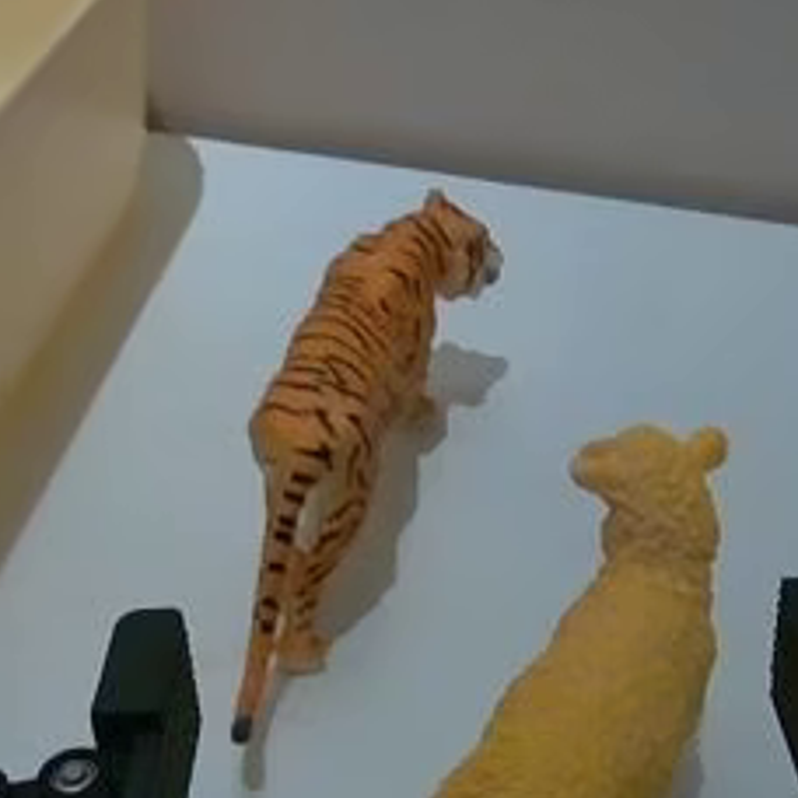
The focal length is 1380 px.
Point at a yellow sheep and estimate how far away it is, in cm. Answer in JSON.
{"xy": [603, 663], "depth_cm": 20.4}
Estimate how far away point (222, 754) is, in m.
0.26
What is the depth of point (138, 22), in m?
0.33
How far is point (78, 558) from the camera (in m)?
0.29
